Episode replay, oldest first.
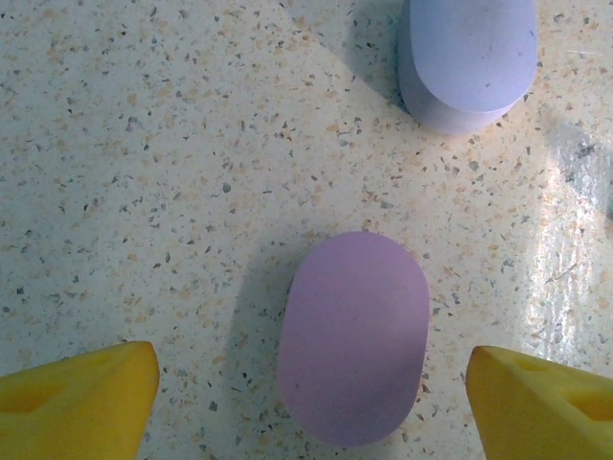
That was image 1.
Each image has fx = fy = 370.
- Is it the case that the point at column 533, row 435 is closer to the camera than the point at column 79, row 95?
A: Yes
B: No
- A: Yes
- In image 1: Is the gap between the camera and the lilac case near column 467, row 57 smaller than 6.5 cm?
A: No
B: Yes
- A: No
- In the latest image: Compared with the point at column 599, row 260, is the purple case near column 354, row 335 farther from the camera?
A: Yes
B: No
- B: No
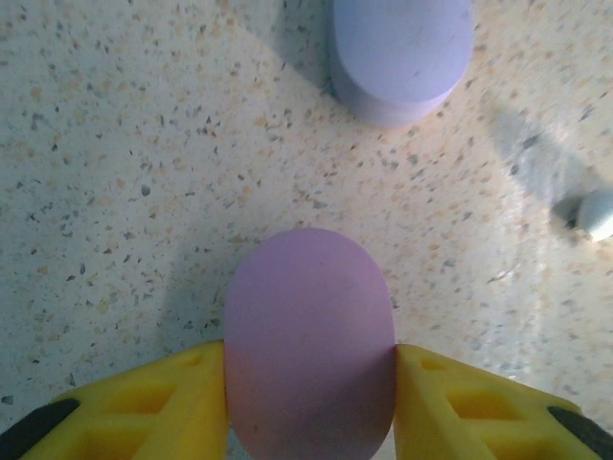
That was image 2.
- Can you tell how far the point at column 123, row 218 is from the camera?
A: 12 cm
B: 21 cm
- A: 12 cm
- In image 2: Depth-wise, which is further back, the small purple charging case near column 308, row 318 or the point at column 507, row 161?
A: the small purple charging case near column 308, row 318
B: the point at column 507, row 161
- B: the point at column 507, row 161
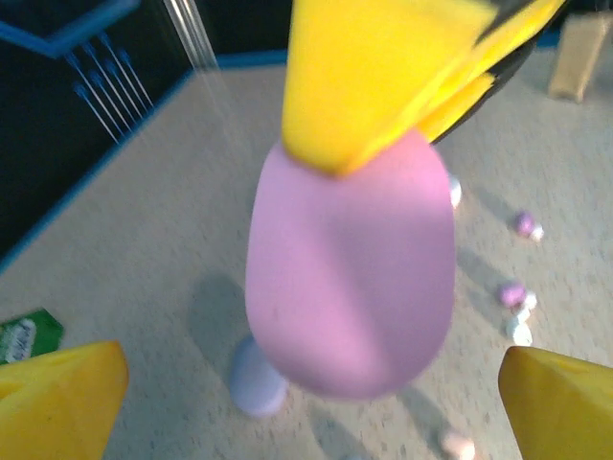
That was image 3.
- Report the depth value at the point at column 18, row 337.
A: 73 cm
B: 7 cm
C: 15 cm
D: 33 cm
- D: 33 cm
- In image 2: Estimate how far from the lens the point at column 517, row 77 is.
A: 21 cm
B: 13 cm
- B: 13 cm
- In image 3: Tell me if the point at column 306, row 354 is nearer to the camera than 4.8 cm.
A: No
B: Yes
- A: No
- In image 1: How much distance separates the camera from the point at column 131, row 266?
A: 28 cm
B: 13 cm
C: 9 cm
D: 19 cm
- B: 13 cm
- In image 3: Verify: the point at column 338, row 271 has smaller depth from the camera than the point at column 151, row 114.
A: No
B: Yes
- B: Yes
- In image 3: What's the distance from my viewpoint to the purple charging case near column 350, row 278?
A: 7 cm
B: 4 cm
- A: 7 cm
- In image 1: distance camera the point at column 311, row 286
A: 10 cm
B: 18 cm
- A: 10 cm
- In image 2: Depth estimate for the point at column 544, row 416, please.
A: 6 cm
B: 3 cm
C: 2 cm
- A: 6 cm
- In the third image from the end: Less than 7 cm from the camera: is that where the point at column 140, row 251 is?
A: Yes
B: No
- B: No
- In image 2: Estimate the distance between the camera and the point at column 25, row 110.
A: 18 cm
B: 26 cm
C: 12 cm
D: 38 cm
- C: 12 cm
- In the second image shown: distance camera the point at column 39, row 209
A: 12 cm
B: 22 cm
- A: 12 cm
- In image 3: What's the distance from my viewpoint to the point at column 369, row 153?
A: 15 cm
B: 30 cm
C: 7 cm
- C: 7 cm
